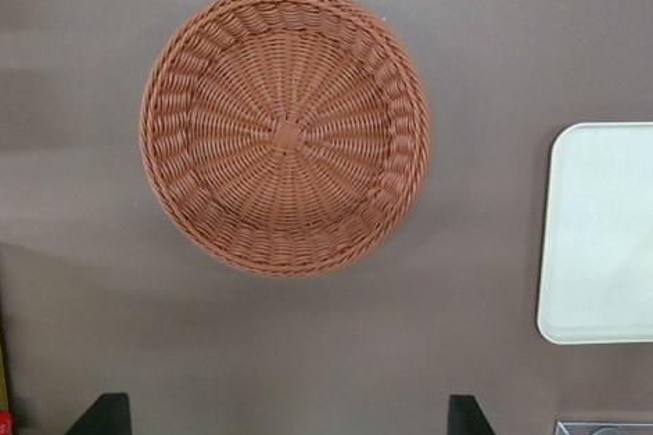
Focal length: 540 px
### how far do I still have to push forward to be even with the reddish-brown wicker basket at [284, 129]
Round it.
Around 44 centimeters to go.

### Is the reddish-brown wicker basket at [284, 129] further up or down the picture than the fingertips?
The reddish-brown wicker basket at [284, 129] is further up in the picture.

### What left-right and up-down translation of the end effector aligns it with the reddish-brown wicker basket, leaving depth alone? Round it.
You'd go 4 centimeters left and 9 centimeters up.

